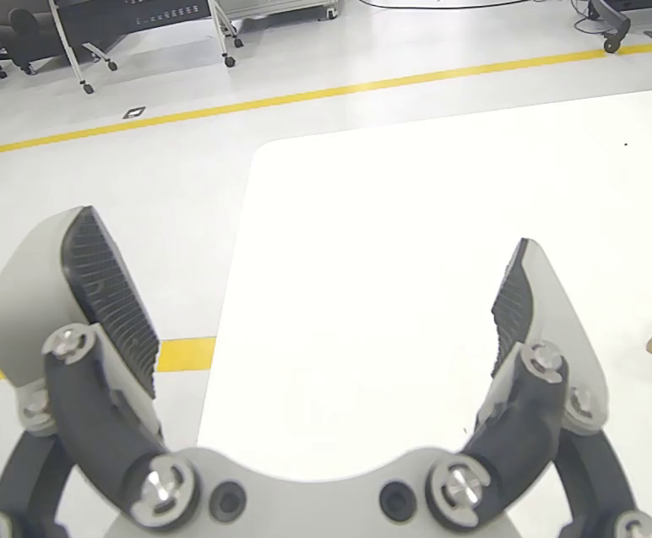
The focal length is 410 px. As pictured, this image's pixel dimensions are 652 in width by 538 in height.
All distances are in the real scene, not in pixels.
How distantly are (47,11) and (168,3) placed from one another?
112.4 cm

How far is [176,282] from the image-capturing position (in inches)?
56.41

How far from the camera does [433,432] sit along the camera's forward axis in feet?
0.898

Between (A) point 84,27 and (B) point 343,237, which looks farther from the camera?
(A) point 84,27

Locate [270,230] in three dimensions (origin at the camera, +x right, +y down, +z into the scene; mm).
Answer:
(-56, -39, 410)

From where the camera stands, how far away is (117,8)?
2.501 metres

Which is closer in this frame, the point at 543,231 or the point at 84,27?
the point at 543,231

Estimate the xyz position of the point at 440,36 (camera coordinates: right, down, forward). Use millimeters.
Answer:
(715, -1438, 2354)

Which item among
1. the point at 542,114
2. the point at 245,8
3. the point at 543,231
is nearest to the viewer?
the point at 543,231

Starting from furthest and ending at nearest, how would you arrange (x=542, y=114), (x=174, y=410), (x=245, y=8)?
(x=245, y=8), (x=174, y=410), (x=542, y=114)

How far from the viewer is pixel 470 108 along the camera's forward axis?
1785 mm

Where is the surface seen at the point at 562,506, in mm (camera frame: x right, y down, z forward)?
(134, 135, 238)

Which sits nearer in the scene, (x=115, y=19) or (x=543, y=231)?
(x=543, y=231)

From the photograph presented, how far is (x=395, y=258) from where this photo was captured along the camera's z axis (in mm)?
363

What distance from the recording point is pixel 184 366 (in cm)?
118.4

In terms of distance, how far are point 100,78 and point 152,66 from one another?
16.08 inches

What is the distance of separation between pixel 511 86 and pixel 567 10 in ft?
3.367

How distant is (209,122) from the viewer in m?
2.130

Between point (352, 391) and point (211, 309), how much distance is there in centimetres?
110.1

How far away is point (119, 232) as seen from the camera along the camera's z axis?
5.470 ft

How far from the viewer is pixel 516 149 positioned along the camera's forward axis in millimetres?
427

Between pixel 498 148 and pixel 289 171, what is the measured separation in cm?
23.7

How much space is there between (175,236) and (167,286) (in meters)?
0.260
